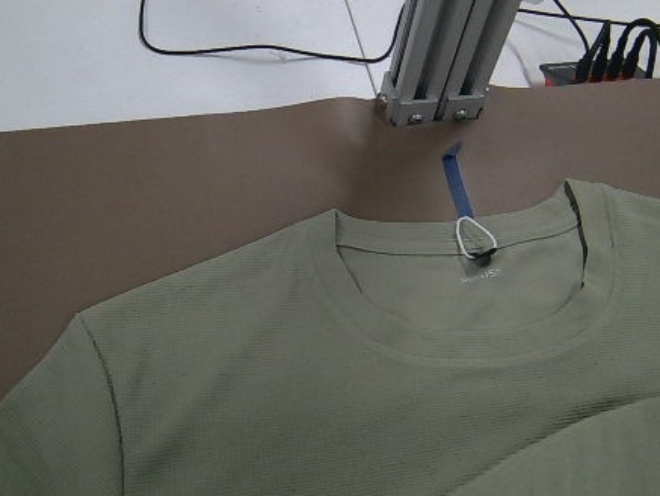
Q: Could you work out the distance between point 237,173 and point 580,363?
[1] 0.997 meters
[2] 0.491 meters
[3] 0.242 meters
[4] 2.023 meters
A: [3]
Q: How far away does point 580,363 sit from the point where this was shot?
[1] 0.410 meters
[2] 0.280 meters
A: [1]
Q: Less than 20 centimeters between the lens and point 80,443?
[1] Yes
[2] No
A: [2]
